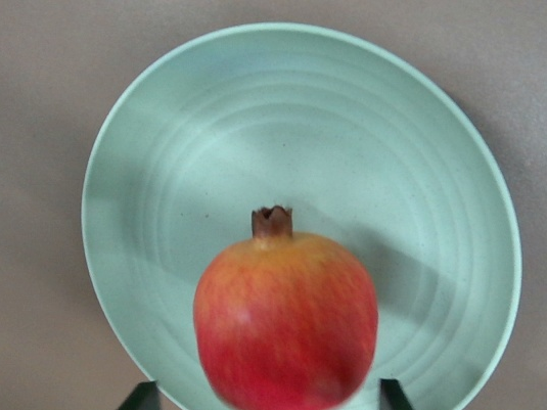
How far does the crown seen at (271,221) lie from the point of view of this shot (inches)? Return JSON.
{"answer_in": 6.3}

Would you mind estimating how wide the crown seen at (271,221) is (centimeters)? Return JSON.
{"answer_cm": 1.7}

